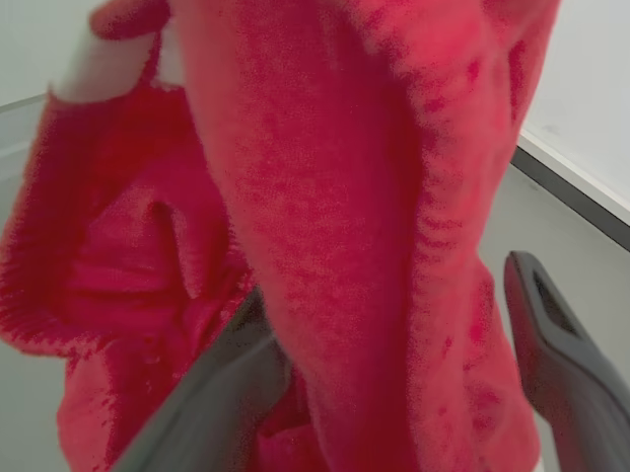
Need depth of pixel column 25, row 97 from the camera. Report lengths in m.
0.663 meters
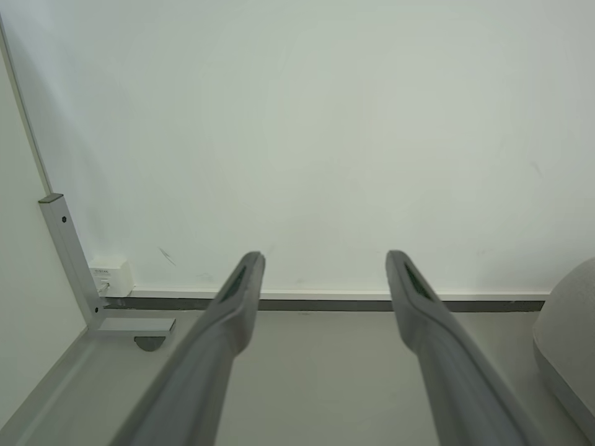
Need depth of pixel column 130, row 107 from the camera. Report lengths in m.
0.632 meters
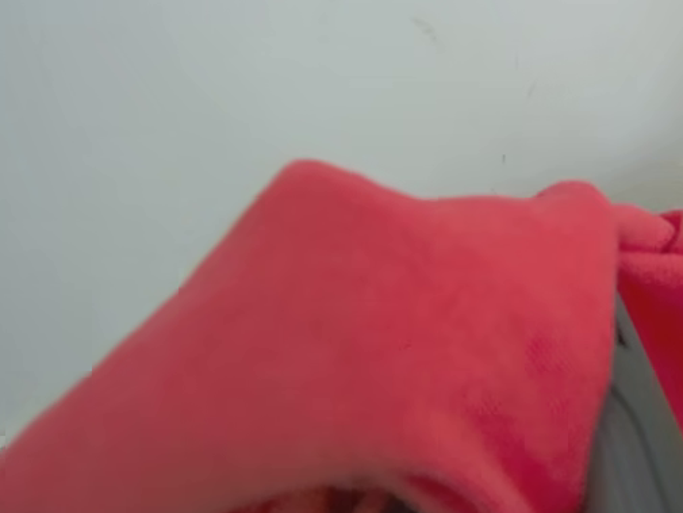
Need depth of pixel column 557, row 497 from the camera. Report lengths in m.
0.064 meters
